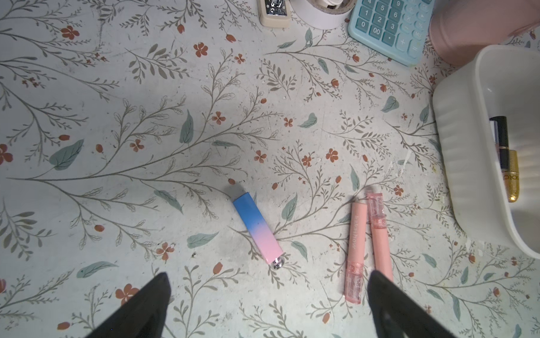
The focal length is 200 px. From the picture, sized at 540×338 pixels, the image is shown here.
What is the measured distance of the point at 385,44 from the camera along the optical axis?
28.2 centimetres

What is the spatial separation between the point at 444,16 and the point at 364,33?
5.57 inches

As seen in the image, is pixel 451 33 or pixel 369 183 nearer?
pixel 369 183

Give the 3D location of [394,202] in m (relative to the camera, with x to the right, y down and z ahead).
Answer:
(0.163, 0.041, 0.265)

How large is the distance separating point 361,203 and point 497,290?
250 mm

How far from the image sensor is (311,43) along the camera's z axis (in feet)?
0.875

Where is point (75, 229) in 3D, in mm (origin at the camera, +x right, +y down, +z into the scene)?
(-178, 52, 179)

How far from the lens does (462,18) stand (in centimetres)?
28.2

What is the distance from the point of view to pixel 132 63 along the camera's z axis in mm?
210

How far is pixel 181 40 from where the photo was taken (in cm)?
22.6

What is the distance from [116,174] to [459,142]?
0.396 meters

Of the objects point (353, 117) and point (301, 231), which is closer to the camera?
point (301, 231)

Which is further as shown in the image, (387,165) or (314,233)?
(387,165)

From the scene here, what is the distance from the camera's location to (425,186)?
280 millimetres

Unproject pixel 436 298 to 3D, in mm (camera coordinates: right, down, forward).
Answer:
(214, 156, 260)

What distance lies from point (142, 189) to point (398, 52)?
1.196ft

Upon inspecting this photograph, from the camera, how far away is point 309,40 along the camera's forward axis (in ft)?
0.876

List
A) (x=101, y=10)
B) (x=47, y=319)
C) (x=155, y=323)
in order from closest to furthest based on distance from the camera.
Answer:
(x=155, y=323) → (x=47, y=319) → (x=101, y=10)

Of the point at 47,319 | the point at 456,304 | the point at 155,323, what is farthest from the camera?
the point at 456,304

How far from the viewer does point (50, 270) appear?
17.1cm

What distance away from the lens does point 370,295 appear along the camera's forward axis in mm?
94

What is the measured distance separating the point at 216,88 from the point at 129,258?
0.185 m

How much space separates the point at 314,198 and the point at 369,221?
0.253 feet
